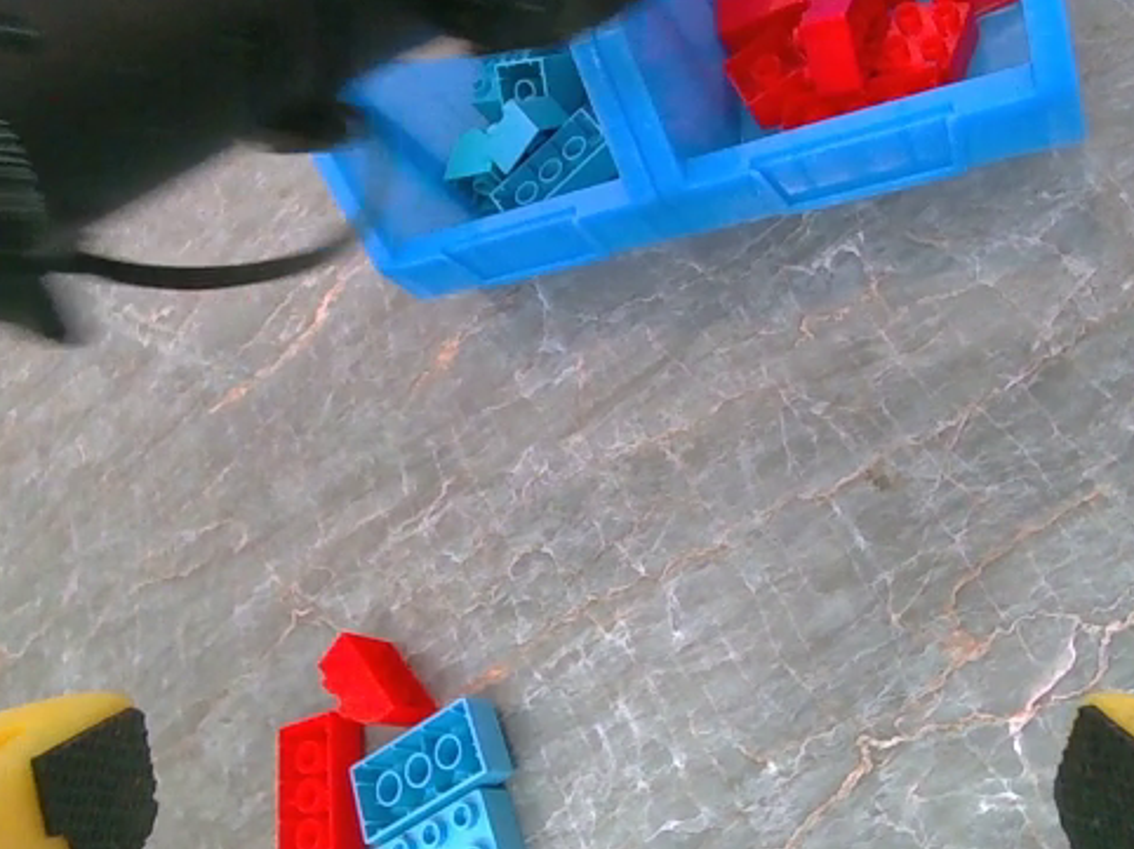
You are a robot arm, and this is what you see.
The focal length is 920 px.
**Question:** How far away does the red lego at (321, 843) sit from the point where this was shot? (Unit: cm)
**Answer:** ~37.9 centimeters.

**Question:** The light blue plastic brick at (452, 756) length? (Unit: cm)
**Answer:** ~6.8 centimeters.

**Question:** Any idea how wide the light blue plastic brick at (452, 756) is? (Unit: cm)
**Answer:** ~3.3 centimeters.

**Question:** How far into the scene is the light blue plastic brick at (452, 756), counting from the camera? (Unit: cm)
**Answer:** ~36.9 centimeters.

